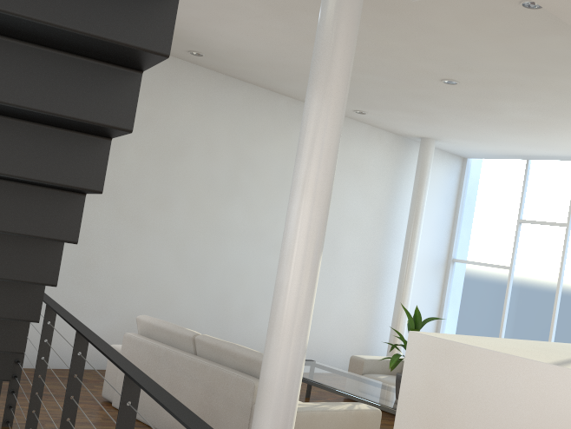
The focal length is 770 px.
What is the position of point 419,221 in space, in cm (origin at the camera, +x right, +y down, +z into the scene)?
(131, 7, 751)

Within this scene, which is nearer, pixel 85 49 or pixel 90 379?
pixel 85 49

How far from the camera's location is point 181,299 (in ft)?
20.1

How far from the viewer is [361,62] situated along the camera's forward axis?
16.8ft

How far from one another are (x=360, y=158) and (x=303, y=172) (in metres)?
4.74

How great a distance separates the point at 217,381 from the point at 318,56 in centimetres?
188

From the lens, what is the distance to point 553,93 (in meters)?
5.09

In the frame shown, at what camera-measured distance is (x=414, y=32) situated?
4.31 metres

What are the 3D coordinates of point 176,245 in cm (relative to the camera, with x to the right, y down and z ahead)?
(-85, 24, 605)

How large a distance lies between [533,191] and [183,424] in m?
6.82

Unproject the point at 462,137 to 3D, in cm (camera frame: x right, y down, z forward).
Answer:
(166, -72, 722)

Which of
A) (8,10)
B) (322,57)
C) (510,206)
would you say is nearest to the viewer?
(8,10)

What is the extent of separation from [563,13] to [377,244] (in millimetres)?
4643

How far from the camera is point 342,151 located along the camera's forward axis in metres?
7.17

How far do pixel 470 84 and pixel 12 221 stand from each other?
363cm

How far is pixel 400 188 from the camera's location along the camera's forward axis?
7.74 meters

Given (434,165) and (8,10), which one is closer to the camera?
(8,10)

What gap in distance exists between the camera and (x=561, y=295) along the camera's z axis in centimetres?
736

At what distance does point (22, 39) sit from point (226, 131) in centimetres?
436

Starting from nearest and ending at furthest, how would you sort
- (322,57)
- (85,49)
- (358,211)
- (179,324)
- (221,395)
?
(85,49) → (322,57) → (221,395) → (179,324) → (358,211)

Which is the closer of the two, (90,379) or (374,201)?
(90,379)

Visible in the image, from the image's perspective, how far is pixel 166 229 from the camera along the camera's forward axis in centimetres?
598

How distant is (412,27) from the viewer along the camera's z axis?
4.23m
